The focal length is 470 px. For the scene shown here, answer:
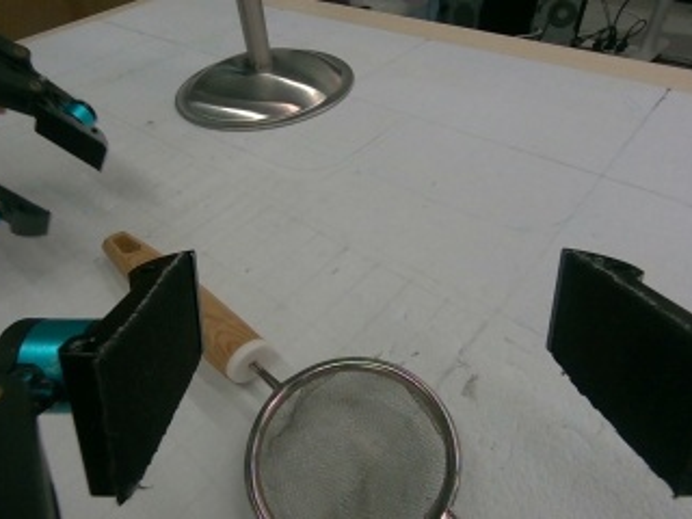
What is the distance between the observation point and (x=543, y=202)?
10.12 inches

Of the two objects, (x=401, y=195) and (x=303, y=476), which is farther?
(x=401, y=195)

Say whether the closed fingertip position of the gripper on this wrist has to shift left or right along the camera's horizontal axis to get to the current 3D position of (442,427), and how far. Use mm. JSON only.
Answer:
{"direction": "right", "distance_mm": 29}

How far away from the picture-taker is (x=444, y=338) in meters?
0.20

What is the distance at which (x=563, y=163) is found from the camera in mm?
282

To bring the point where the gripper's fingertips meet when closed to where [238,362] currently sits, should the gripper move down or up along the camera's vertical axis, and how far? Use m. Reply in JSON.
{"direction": "down", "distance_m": 0.032}

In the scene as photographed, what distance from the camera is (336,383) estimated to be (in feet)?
0.61

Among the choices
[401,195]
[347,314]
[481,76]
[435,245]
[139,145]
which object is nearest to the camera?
[347,314]

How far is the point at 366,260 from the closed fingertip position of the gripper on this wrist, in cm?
12.1

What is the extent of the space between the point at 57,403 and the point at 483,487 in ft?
0.45

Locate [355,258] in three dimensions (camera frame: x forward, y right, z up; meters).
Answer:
(0.235, 0.005, 0.000)

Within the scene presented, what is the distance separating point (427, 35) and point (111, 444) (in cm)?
46.2

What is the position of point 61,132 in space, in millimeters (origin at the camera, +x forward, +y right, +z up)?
(243, -152, 67)

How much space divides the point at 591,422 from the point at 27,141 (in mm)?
406

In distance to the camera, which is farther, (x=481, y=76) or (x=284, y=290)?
(x=481, y=76)

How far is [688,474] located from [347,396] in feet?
0.41

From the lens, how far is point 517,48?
0.41 metres

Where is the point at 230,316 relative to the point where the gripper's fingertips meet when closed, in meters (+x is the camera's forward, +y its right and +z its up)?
(0.076, -0.051, -0.017)

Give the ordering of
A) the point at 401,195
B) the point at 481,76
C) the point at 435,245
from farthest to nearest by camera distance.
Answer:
the point at 481,76
the point at 401,195
the point at 435,245

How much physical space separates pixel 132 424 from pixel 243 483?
0.10 m

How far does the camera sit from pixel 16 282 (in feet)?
0.78

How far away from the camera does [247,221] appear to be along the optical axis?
0.859ft

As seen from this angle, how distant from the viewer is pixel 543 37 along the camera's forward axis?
5.290 ft

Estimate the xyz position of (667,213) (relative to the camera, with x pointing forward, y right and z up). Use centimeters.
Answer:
(24.5, 16.3, 2.4)

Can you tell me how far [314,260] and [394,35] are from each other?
311 mm

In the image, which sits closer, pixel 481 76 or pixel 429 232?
pixel 429 232

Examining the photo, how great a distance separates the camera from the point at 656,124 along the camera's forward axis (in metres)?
0.30
